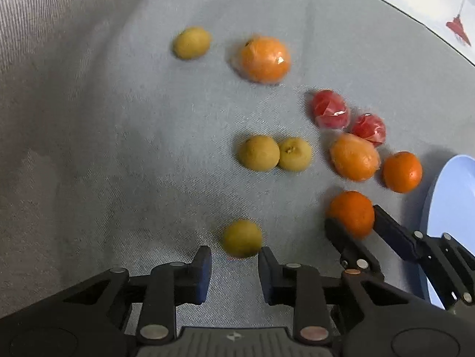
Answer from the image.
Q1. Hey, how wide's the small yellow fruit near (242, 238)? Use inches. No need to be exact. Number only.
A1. 1

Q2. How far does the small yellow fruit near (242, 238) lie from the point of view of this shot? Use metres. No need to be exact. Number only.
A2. 0.17

